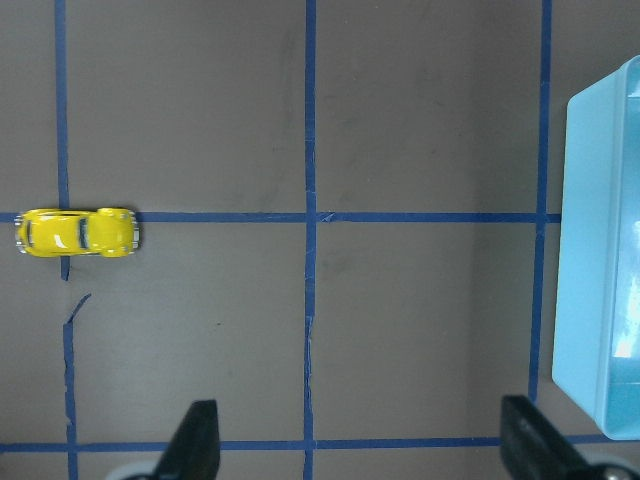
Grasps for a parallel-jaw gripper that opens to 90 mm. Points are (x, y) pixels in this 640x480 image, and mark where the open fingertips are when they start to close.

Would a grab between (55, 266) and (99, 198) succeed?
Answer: Yes

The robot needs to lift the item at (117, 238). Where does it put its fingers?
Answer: [[75, 201], [77, 264]]

